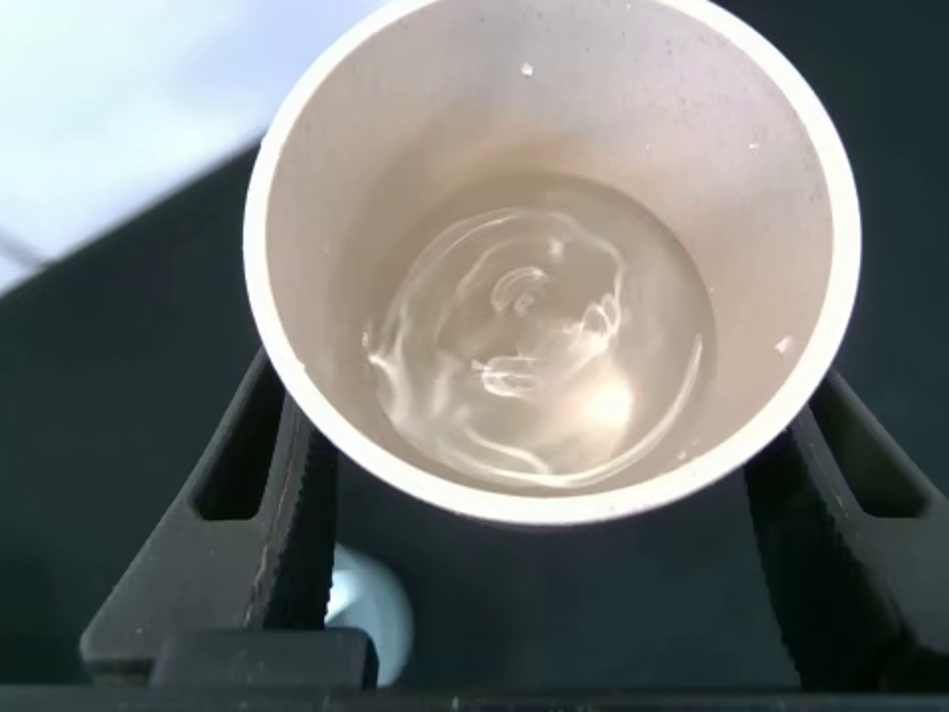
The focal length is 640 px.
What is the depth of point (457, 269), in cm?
13.4
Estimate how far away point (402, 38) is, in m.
0.09
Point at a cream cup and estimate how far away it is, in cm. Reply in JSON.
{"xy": [548, 119], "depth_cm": 11.4}
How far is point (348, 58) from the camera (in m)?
0.09
